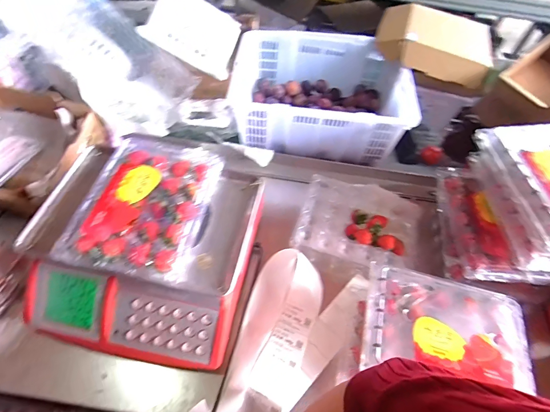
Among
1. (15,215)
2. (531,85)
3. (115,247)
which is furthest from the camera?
(531,85)

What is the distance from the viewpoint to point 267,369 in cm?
49.8

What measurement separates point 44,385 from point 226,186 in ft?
1.349

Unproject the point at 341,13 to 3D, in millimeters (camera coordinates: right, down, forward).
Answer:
(394, -1137, 1918)

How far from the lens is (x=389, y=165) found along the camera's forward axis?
0.763 meters

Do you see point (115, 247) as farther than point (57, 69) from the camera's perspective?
No

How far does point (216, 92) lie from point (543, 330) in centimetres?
84.9

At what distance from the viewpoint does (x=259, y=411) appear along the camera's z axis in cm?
48.9

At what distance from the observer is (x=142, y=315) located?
1.628ft

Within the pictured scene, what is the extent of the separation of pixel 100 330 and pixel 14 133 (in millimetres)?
494

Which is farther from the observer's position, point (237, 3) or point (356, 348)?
point (237, 3)

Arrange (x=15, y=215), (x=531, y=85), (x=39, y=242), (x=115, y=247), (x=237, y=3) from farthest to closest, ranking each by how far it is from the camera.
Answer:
(x=237, y=3) > (x=531, y=85) > (x=15, y=215) > (x=39, y=242) > (x=115, y=247)

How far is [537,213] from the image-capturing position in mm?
477

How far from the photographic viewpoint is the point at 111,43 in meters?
0.750

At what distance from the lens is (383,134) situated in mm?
677

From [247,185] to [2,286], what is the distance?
43.0 cm

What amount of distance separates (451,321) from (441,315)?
0.018 m

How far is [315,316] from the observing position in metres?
0.565

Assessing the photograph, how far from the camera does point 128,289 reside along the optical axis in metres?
0.492

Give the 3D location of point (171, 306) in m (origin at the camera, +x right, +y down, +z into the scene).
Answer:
(-0.158, 0.154, 0.496)

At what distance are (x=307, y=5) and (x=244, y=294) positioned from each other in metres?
2.075

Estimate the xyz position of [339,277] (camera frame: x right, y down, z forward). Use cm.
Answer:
(12.8, 14.2, 64.1)

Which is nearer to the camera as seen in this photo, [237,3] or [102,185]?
[102,185]
